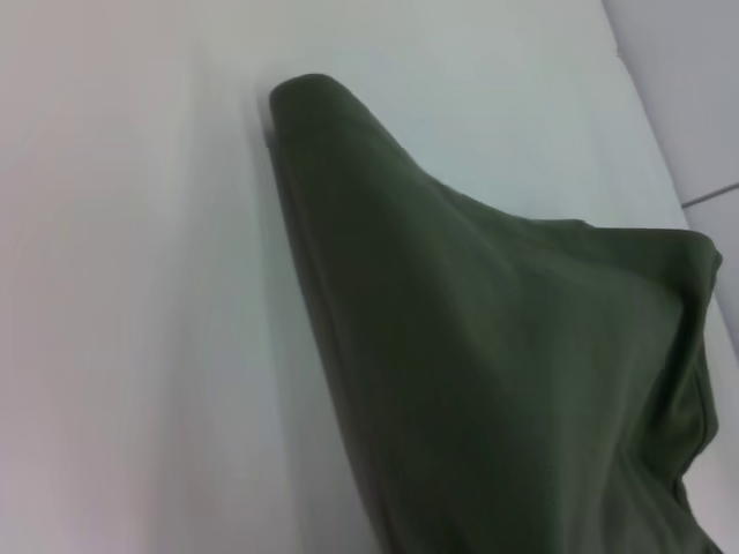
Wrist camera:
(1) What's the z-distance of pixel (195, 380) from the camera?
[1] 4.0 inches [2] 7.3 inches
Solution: 2
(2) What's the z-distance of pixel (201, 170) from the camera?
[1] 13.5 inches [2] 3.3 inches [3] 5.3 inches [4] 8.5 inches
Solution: 4
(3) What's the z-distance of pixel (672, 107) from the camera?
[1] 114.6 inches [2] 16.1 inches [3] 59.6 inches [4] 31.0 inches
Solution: 4
